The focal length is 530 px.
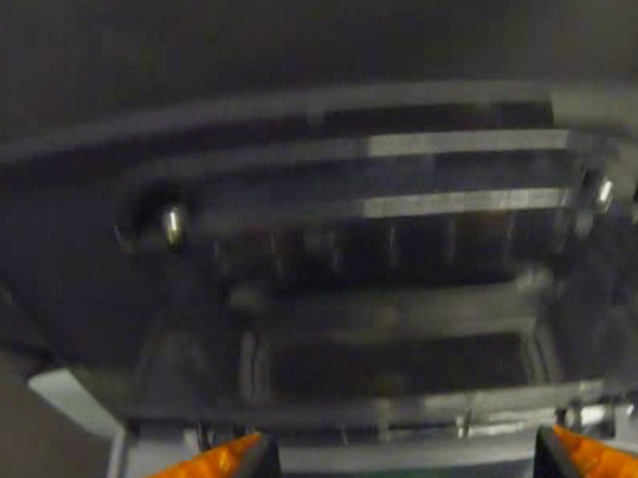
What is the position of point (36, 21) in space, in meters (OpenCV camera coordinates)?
(-0.348, -0.286, 0.513)

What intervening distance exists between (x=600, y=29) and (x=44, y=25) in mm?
683

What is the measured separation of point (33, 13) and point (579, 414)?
0.697m

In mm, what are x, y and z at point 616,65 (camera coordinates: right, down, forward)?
(387, -271, 591)

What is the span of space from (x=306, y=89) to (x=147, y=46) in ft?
0.663

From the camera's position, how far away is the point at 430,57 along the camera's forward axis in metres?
0.589

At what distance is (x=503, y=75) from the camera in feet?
1.996

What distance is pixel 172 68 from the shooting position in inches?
23.01

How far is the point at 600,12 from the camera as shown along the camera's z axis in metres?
0.532

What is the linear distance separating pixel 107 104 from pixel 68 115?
0.196ft

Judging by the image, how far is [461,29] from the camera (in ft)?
1.838

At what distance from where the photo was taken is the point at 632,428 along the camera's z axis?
276 mm

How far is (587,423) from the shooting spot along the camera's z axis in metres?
0.283

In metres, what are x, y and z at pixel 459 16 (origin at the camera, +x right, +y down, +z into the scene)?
(0.153, -0.296, 0.547)

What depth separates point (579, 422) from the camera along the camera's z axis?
0.284 meters

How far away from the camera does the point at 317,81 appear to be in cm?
61.1
